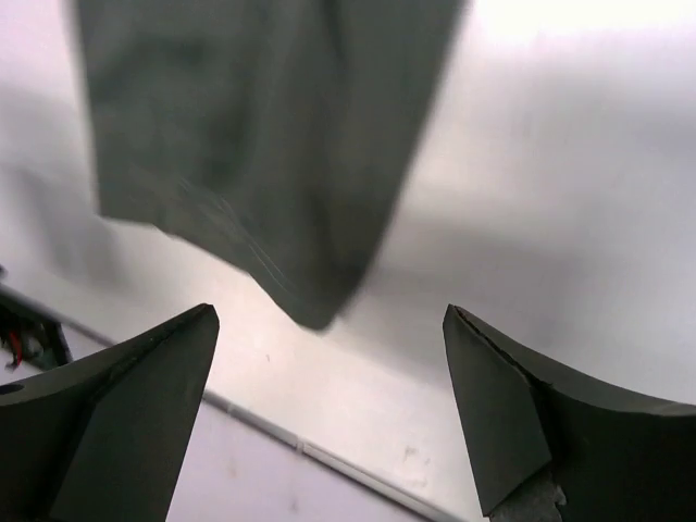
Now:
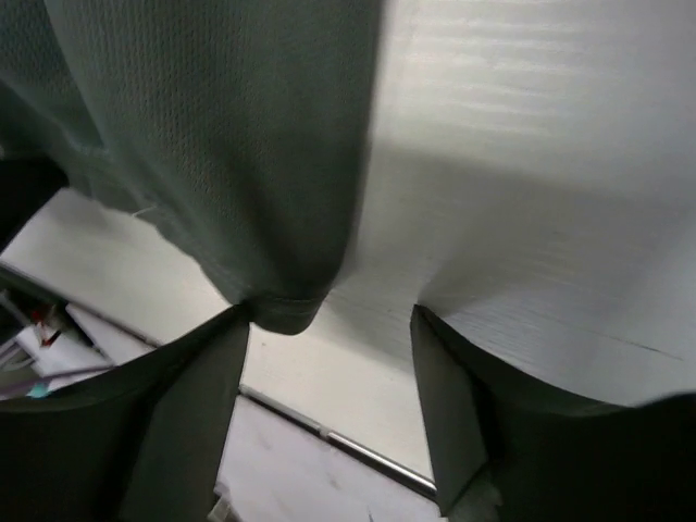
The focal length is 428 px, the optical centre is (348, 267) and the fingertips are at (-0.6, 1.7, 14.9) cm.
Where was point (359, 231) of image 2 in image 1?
[380, 260]
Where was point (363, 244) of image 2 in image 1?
[381, 271]
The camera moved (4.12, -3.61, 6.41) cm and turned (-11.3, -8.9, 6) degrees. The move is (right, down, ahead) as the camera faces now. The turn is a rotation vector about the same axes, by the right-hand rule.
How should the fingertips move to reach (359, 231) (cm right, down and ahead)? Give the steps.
Match in image 1: (380, 260)
Lens distortion: small
Corrected for the turn = (380, 260) rotated by (11.3, 8.9, -6) degrees = (444, 166)
Shift in x = 444 - 359 = 85 px
Pixels from centre = 444 - 348 = 96 px
Depth = (focal length * move right - pixels from centre * move ahead) / shift = (428 * 4.12 - 96 * 6.41) / 85 = (1763.36 - 615.36) / 85 = 1148 / 85 = 13.5 cm
Right of the camera = (x - centre x) * depth / focal length = (359 - 348) * 13.5 / 428 = 0.3 cm
Down from the camera = (y - centre y) * depth / focal length = (231 - 267) * 13.5 / 428 = -1.1 cm
Offset = (right, down, depth) - fingertips = (0.3, -1.1, 13.5) - (-0.6, 1.7, 14.9) = (0.9, -2.8, -1.4) cm
If I closed now, would that point be between the fingertips? no
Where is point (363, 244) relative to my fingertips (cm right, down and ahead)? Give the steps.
Match in image 1: (381, 271)
Lens distortion: small
Corrected for the turn = (381, 271) rotated by (11.3, 8.9, -6) degrees = (446, 177)
Shift in x = 446 - 363 = 83 px
Pixels from centre = 446 - 348 = 98 px
Depth = (focal length * move right - pixels from centre * move ahead) / shift = (428 * 4.12 - 98 * 6.41) / 83 = (1763.36 - 628.18) / 83 = 1135.18 / 83 = 13.7 cm
Right of the camera = (x - centre x) * depth / focal length = (363 - 348) * 13.7 / 428 = 0.5 cm
Down from the camera = (y - centre y) * depth / focal length = (244 - 267) * 13.7 / 428 = -0.7 cm
Offset = (right, down, depth) - fingertips = (0.5, -0.7, 13.7) - (-0.6, 1.7, 14.9) = (1.1, -2.4, -1.2) cm
If I closed now, would that point be between the fingertips? no
